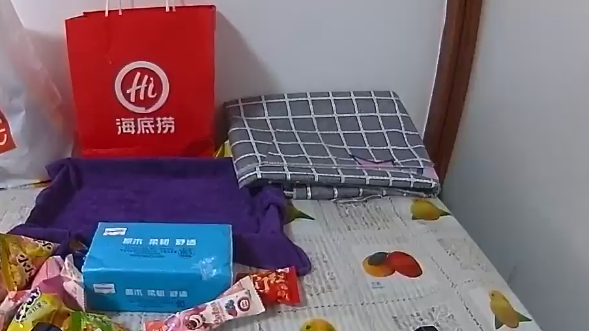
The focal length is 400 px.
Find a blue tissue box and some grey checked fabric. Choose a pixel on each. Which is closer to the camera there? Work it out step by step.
Blue tissue box: pixel (139, 267), depth ~ 39.0 cm
Grey checked fabric: pixel (342, 144), depth ~ 67.1 cm
Compare the depths: 39.0 < 67.1
Closer: blue tissue box
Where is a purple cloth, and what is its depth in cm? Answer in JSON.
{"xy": [88, 190], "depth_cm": 61.4}
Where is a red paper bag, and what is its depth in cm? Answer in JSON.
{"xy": [139, 64], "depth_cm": 56.5}
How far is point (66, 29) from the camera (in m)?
0.522
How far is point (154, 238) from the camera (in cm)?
42.5
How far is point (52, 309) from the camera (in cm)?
33.2
